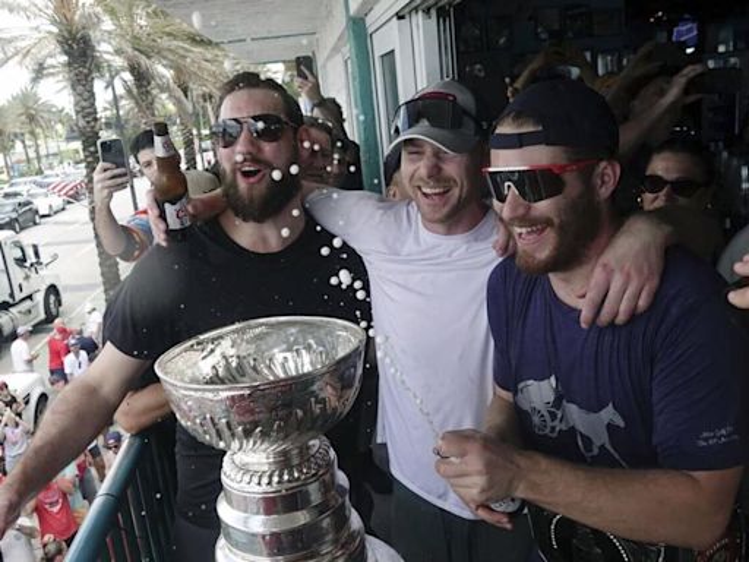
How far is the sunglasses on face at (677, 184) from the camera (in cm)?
236.1
